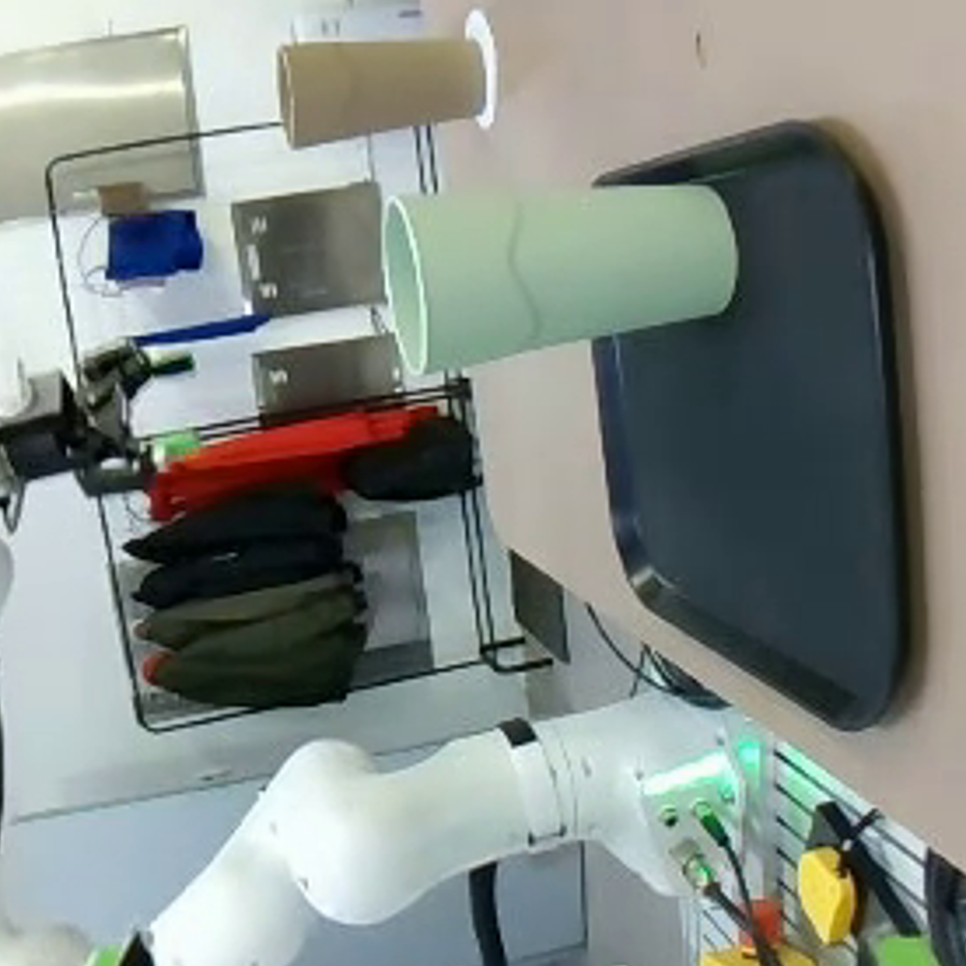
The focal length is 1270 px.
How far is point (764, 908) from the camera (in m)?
1.016
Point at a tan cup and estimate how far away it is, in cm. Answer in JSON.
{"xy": [344, 92], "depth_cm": 89.6}
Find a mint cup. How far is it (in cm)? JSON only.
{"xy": [491, 271], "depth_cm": 54.2}
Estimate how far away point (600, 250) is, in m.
0.557
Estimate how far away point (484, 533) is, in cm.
461.2
